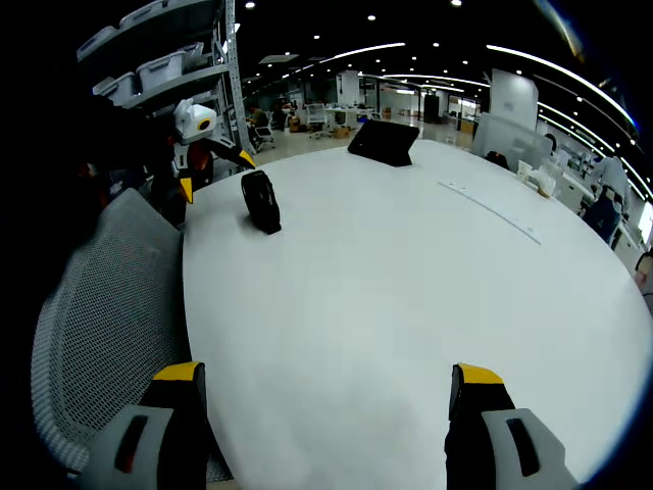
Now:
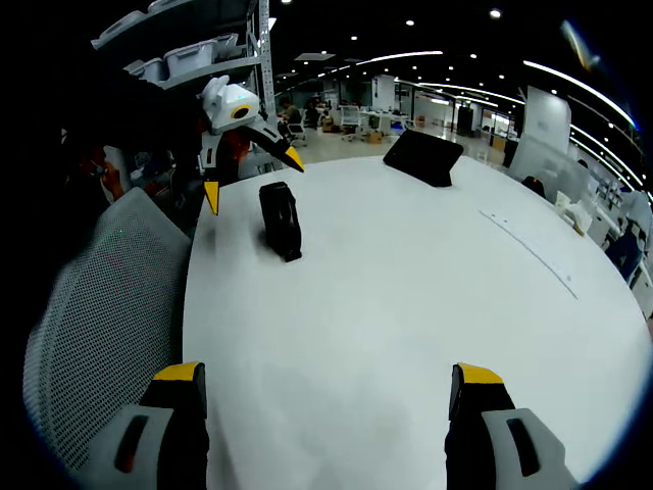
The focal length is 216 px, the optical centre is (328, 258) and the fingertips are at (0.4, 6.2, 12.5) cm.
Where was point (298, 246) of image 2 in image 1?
[278, 220]
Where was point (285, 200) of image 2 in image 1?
[263, 183]
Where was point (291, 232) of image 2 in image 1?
[271, 209]
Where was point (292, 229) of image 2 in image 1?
[271, 206]
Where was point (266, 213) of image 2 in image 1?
[248, 196]
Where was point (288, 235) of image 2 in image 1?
[268, 212]
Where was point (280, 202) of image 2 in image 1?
[259, 185]
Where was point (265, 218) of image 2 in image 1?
[247, 202]
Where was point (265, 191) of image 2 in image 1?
[246, 178]
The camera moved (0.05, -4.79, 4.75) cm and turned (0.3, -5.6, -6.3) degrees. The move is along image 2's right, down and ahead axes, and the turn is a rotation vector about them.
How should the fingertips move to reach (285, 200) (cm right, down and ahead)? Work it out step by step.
In image 1: (263, 183)
Lens distortion: too large to triangulate
Depth by eye ≈ 27.1 cm
Right of the camera ≈ -5.6 cm
Down from the camera ≈ -7.6 cm
Offset = (right, down, depth) - fingertips = (-5.6, -7.6, 27.1) - (0.4, 6.2, 12.5) = (-6.0, -13.8, 14.6) cm
Between the fingers? no
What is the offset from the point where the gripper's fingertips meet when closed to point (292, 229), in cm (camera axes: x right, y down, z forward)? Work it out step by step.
In image 1: (271, 206)
Lens distortion: too large to triangulate
Depth by eye ≈ 27.8 cm
Right of the camera ≈ -4.7 cm
Down from the camera ≈ -3.9 cm
Offset = (right, down, depth) - fingertips = (-4.7, -3.9, 27.8) - (0.4, 6.2, 12.5) = (-5.1, -10.1, 15.3) cm
Between the fingers? no
